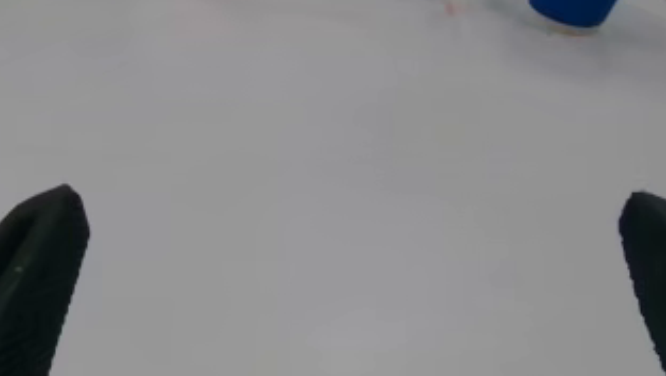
1. i need the depth for the spot at (506,35)
Tell me briefly.
Maybe 20.0 in.
2. how far is the spot at (152,233) from the spot at (585,308) in real life
Tell me briefly.
Roughly 7.7 in.
3. Am I right that the spot at (400,60) is closer to the camera than the spot at (306,349), or not?
No
4. Please tell me the depth of the spot at (376,122) as seen from the camera. Tell me briefly.
Its depth is about 15.7 in.
5. Work out whether the spot at (152,233) or the spot at (502,169) is the more distant one. Tell me briefly.
Farther: the spot at (502,169)
6. Please tell me the depth of the spot at (585,308) as seen from the camera. Tell me briefly.
That's 12.3 in.
7. Length of the straight line joining the spot at (506,35) and the spot at (400,60)? Tell me briefly.
approx 3.9 in
